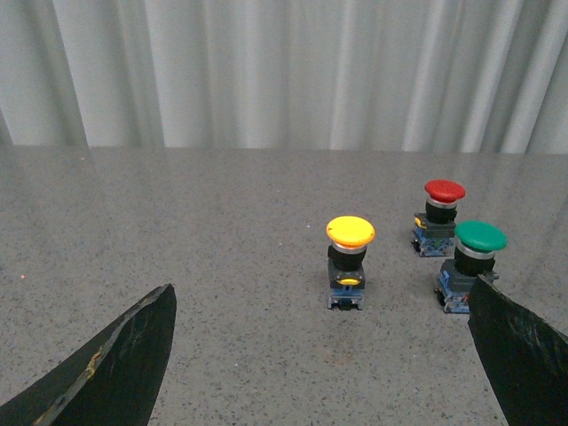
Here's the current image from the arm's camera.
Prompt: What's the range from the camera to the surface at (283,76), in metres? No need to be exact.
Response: 0.64 m

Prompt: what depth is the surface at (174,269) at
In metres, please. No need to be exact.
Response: 0.36 m

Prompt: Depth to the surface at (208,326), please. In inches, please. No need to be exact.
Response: 12 in

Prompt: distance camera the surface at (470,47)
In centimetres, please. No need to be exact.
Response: 62 cm

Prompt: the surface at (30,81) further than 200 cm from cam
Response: no

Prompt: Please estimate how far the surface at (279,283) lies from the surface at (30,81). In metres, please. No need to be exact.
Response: 0.63 m

